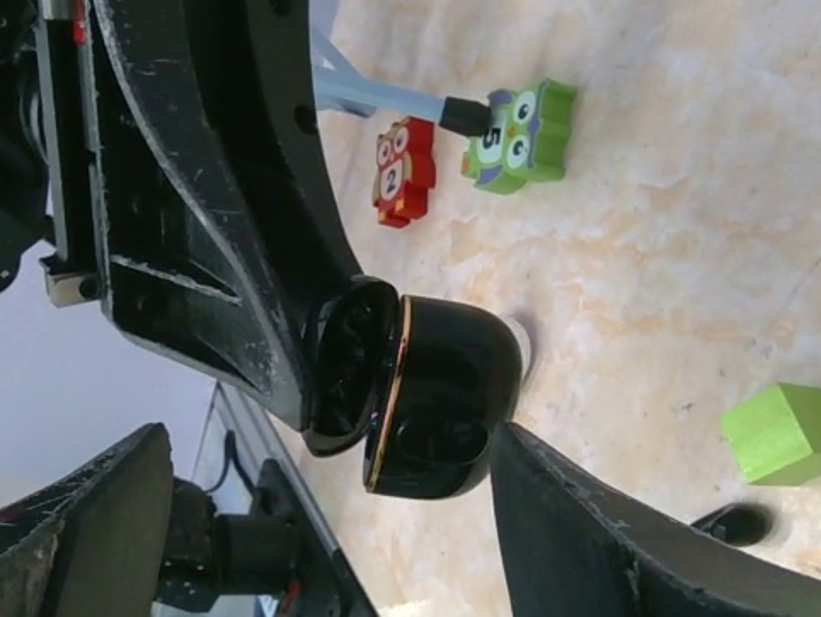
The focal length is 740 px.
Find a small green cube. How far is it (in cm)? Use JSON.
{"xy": [784, 428], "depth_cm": 22.9}
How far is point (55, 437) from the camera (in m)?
0.821
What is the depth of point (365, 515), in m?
0.515
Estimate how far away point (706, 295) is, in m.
0.291
